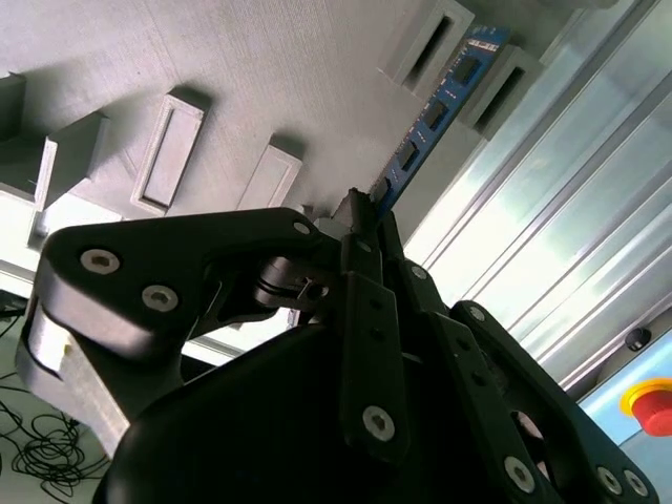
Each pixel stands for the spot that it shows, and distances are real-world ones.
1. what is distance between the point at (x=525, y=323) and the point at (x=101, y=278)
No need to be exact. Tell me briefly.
That's roughly 0.27 meters.
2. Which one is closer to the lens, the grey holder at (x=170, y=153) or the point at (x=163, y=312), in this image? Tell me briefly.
The point at (x=163, y=312), by the look of it.
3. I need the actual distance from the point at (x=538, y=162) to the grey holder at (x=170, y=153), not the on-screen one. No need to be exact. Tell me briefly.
Roughly 0.18 meters.
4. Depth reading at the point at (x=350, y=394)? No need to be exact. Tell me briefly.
It's 0.07 meters away.
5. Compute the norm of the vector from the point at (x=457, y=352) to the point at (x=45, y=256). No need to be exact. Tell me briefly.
Approximately 0.08 meters.
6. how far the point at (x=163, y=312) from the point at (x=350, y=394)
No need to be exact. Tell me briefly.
Roughly 0.03 meters.
